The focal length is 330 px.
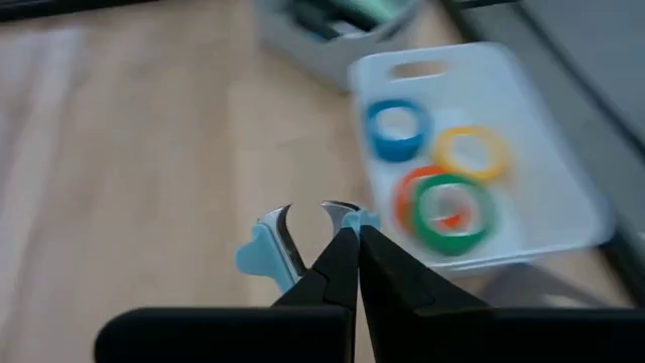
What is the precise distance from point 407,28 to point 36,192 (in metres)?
0.43

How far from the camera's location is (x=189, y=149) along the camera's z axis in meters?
0.35

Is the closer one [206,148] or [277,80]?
[206,148]

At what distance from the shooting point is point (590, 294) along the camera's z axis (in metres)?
0.26

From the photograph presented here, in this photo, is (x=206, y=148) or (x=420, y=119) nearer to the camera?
(x=420, y=119)

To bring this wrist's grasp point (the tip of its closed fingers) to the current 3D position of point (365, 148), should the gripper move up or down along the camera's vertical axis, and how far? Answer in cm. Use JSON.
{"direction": "up", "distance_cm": 5.2}

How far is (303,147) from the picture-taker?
1.135 feet

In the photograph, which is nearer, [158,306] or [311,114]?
[158,306]

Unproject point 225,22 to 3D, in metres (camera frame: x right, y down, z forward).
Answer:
(-0.140, -0.229, 0.462)

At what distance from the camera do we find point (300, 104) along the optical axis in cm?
37.7

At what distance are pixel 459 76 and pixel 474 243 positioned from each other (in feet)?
0.58

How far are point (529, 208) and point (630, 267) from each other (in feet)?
0.29

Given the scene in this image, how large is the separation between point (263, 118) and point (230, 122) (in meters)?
0.04

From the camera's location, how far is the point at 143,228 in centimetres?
30.7

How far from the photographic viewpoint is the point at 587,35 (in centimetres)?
171.8

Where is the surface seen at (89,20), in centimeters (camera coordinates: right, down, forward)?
(-34.8, -24.2, 47.9)

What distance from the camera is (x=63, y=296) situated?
278mm

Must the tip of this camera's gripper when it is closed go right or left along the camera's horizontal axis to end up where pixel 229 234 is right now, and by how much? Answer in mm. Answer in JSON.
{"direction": "left", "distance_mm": 97}

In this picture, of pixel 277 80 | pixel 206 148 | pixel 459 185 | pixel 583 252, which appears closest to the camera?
pixel 459 185

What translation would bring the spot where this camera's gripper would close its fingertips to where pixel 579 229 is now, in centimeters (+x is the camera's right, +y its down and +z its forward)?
(16.2, 1.3, 10.7)

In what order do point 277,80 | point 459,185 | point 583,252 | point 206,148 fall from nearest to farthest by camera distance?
1. point 459,185
2. point 583,252
3. point 206,148
4. point 277,80

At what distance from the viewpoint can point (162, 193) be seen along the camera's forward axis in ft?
1.07

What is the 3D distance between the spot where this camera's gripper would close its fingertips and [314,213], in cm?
19.9

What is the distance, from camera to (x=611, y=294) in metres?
0.26

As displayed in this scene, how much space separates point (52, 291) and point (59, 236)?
0.175 ft

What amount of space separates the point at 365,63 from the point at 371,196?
0.401 ft

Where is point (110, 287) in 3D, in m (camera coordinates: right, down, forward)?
(-0.185, 0.091, 0.280)
